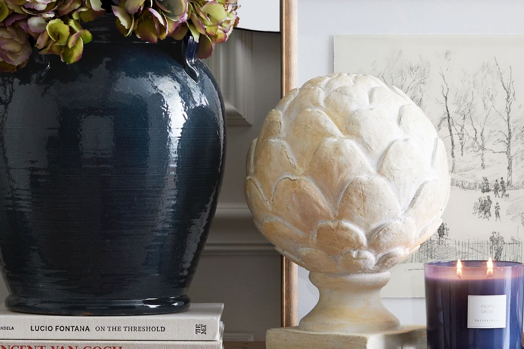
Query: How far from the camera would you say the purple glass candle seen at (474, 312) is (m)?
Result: 1.41
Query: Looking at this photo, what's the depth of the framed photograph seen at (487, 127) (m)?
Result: 1.61
